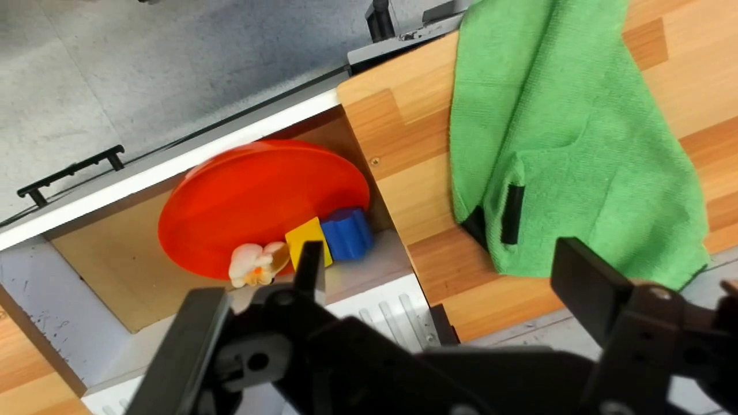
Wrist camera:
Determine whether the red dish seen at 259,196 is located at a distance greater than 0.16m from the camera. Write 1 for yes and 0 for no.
1

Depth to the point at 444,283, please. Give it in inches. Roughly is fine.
about 14in

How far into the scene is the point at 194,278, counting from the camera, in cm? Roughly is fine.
about 45cm

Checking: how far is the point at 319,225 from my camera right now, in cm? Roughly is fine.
about 41cm

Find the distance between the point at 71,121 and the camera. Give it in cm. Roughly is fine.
about 85cm

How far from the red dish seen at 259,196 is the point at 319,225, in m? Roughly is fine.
about 0.07m

